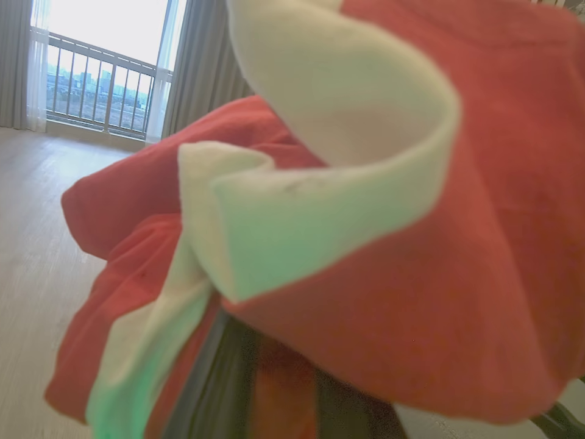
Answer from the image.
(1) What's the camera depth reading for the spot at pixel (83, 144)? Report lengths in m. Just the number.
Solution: 2.72
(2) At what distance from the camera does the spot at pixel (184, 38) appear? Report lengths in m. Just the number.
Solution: 3.02
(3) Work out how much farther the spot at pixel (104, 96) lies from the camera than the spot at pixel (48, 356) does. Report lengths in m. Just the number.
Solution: 2.31
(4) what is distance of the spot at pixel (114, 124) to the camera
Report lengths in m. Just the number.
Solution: 3.13
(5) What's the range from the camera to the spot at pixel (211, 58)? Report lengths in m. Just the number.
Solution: 3.24
